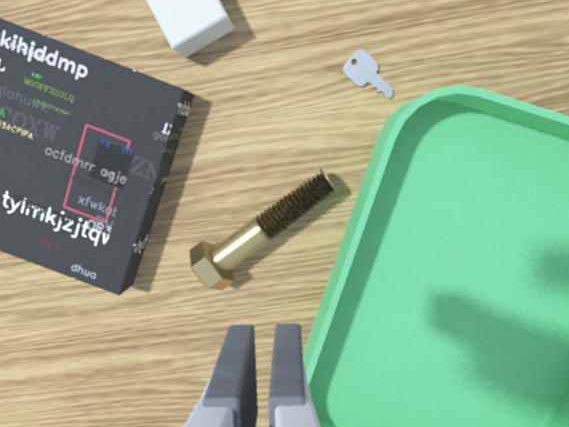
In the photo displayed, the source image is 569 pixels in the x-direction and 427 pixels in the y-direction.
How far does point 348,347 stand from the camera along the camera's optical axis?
0.29 meters

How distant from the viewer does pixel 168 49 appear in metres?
0.27

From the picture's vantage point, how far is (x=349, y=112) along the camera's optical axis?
26.7cm

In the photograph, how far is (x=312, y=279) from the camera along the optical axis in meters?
0.29

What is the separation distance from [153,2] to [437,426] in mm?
350

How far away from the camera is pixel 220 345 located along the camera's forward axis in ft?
0.98

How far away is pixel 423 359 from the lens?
0.29 m

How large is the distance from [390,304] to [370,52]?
0.568 ft

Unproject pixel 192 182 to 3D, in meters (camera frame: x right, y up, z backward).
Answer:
(-0.065, 0.022, -0.280)

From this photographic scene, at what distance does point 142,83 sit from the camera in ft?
0.81

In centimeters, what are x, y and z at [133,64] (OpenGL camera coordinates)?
(-10.1, 10.0, -27.0)

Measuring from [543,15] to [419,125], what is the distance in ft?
0.33

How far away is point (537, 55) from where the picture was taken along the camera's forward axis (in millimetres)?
255

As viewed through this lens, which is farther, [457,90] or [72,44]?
[72,44]

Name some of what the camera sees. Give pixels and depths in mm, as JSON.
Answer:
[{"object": "key", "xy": [366, 73], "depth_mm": 259}, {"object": "block", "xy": [186, 11], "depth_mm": 236}, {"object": "tray", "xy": [469, 288], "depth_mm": 279}, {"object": "bolt", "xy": [255, 233], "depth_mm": 258}, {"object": "box", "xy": [65, 152], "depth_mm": 257}]

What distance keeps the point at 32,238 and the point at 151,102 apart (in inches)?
4.85
